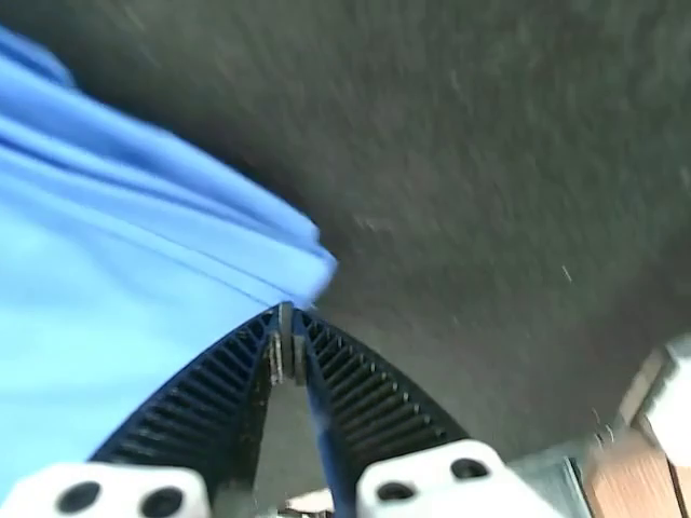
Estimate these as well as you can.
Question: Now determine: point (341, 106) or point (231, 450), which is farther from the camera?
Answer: Measured from the camera, the farther of point (341, 106) and point (231, 450) is point (341, 106).

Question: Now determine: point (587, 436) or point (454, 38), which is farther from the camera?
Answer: Measured from the camera, the farther of point (587, 436) and point (454, 38) is point (587, 436).

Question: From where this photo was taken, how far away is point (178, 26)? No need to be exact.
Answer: From the look of it, point (178, 26) is 10 cm from the camera.

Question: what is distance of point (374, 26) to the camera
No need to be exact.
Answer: From where the picture was taken, point (374, 26) is about 10 cm away.

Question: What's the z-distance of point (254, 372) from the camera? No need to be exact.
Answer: The scene depth at point (254, 372) is 10 cm.

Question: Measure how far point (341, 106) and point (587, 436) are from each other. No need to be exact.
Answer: The vector from point (341, 106) to point (587, 436) has a length of 17 cm.

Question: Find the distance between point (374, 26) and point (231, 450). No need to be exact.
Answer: distance from point (374, 26) to point (231, 450) is roughly 9 cm

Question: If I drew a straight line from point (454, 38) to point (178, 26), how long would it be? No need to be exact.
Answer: The estimated distance from point (178, 26) to point (454, 38) is 6 cm.

